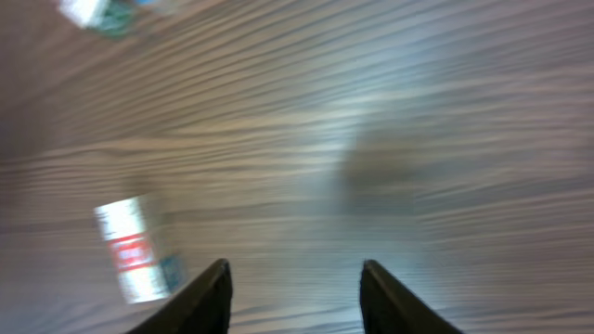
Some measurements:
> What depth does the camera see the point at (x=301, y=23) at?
approximately 22.6 cm
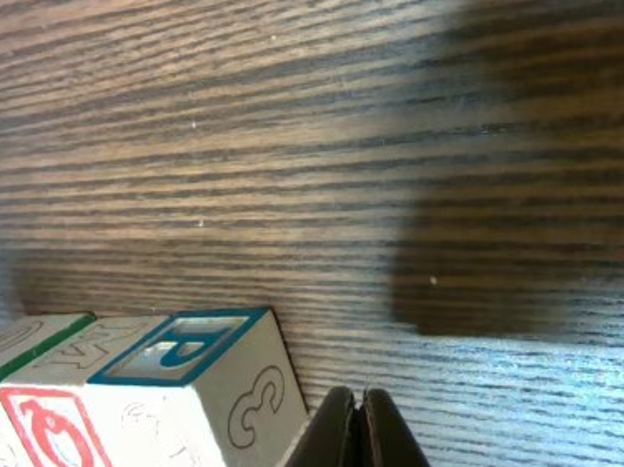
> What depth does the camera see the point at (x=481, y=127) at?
approximately 8.7 cm
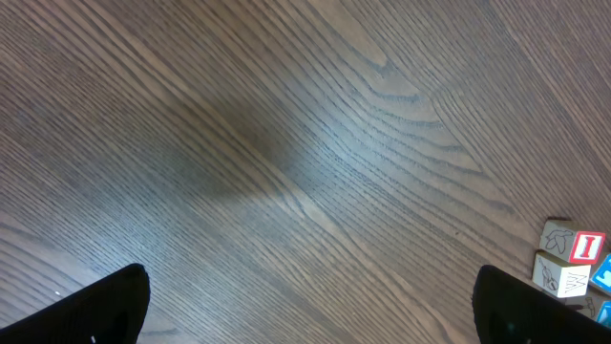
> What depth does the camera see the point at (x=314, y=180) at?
approximately 25.5 cm
